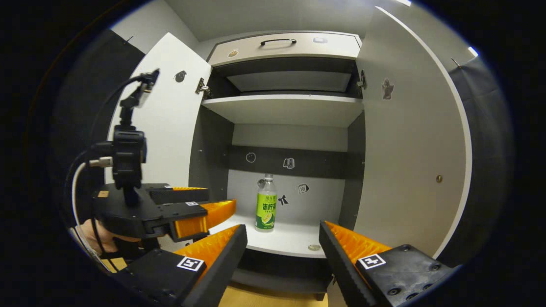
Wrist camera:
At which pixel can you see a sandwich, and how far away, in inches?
This image doesn't seem to have a sandwich in it.
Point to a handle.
column 279, row 41
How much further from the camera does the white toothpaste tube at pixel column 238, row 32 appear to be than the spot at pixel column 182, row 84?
I can't tell, because I don't see any white toothpaste tube.
